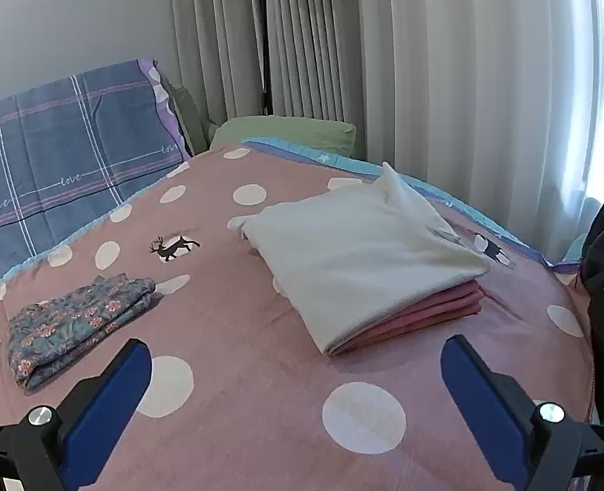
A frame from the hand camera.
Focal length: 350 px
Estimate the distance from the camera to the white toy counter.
The camera can't see the white toy counter from here.
Locate a pink dotted bedspread and estimate the distance from the camera (inches).
(246, 412), 10.6 inches
So how far away from us is the green pillow in this picture?
I'd say 38.5 inches.
Point to the folded floral garment.
(75, 320)
how far away is the folded white garment seen at (360, 263) from the surface at (98, 290)
Roughly 14.5 inches.
